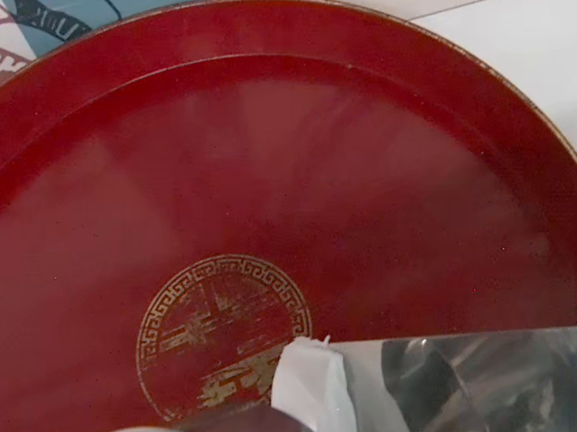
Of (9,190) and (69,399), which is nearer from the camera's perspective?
(69,399)

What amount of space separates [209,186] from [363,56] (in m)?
0.092

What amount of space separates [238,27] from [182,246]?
106 mm

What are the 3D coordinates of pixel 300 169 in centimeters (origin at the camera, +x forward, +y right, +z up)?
(24.5, 0.6, 1.9)

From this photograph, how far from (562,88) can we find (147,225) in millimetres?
201

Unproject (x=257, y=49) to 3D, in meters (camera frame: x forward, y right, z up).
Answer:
(0.275, -0.014, 0.075)

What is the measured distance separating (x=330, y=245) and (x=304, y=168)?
39mm

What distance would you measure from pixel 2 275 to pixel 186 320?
87mm

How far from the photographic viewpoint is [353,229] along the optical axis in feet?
0.739

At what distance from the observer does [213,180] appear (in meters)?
0.248

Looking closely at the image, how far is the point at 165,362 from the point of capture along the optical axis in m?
0.208

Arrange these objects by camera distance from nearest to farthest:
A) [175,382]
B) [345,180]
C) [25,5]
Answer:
[175,382], [345,180], [25,5]

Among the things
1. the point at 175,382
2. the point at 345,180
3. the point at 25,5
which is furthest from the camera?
the point at 25,5

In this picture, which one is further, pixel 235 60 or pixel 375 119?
pixel 235 60

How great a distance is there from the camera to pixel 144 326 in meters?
0.218

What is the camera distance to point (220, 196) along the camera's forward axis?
0.244 meters

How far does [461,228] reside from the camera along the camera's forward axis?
0.217 meters

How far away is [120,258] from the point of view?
23.6 cm

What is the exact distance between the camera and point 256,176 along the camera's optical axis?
0.246 m

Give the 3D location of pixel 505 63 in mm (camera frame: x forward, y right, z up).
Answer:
(262, 108, 69)

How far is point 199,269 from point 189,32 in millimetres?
114

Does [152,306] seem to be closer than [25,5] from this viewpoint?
Yes

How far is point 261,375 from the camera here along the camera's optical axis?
19.9 centimetres
